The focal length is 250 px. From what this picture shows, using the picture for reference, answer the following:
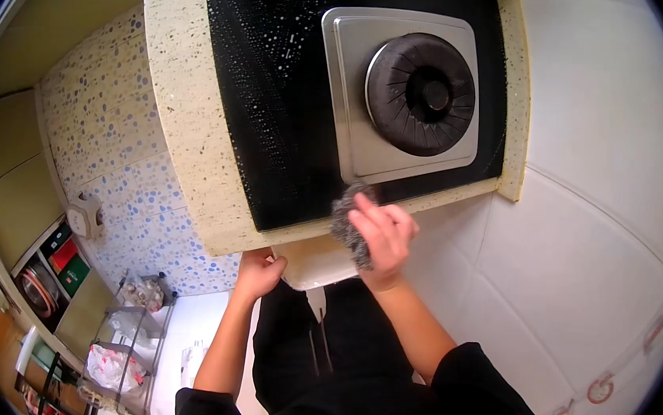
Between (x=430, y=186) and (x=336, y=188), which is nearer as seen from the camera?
(x=336, y=188)

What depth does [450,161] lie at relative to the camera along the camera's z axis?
0.341 meters

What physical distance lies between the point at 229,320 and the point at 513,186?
0.565 metres

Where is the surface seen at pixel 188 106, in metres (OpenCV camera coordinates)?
(-0.174, -0.122, 0.244)

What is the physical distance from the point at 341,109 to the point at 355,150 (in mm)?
55

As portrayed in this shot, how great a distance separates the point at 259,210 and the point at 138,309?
3.968 feet

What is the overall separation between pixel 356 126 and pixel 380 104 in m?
0.048

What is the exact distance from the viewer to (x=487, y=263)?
0.494 m

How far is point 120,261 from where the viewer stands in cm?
109.3

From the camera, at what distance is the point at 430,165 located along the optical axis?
335 mm

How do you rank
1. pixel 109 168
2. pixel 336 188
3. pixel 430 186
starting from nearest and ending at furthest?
pixel 336 188, pixel 430 186, pixel 109 168

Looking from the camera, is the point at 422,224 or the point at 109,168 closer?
the point at 422,224

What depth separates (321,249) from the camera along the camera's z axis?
56.3 cm

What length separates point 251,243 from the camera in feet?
1.155

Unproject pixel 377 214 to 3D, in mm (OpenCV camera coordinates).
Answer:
(60, 10, 320)

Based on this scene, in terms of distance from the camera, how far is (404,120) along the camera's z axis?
0.263 m

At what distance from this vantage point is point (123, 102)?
0.795 metres

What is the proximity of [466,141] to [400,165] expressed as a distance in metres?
0.129

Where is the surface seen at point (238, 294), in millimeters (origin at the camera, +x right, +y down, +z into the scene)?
(-160, 153, 390)

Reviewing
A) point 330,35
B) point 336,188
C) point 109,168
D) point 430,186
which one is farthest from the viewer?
point 109,168

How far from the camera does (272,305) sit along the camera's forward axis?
70.7 cm

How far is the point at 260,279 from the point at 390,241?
0.762 ft
